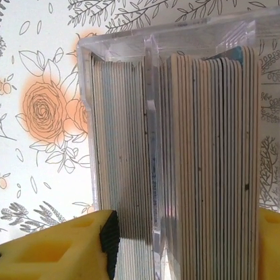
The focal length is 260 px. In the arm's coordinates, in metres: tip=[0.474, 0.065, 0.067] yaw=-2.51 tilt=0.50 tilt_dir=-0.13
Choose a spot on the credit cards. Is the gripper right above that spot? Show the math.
Credit cards: at (212, 148)
Going straight down, the gripper lands at: (177, 220)
Error right in the image ≈ 0.017 m
Error up in the image ≈ 0.031 m
Image right, in the arm's axes = (cos(yaw), sin(yaw)) = (cos(-2.51), sin(-2.51)) = (-0.807, -0.590)
Image up, in the arm's axes = (-sin(yaw), cos(yaw)) = (0.590, -0.807)
Move = error right * image right + error up * image up = 0.017 * (-0.807, -0.590) + 0.031 * (0.590, -0.807) = (0.005, -0.035) m
Goal = tip + move = (0.474, 0.065) + (0.005, -0.035) = (0.479, 0.030) m
Length of the move = sqrt(0.005^2 + (-0.035)^2) = 0.035 m
Lined up (within 0.02 m)? 0.035 >= 0.02, so no
